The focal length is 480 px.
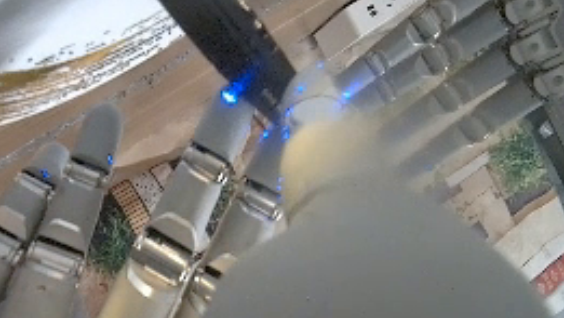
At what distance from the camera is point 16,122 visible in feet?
0.778

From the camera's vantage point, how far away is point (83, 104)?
0.967 feet

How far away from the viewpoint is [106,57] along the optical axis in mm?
215

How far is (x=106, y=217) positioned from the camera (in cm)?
55.0

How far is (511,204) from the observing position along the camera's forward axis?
927 millimetres

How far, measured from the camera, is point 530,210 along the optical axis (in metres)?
0.947

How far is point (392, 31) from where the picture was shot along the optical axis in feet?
1.078

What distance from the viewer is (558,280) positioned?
944 mm

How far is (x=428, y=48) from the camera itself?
32.8 centimetres
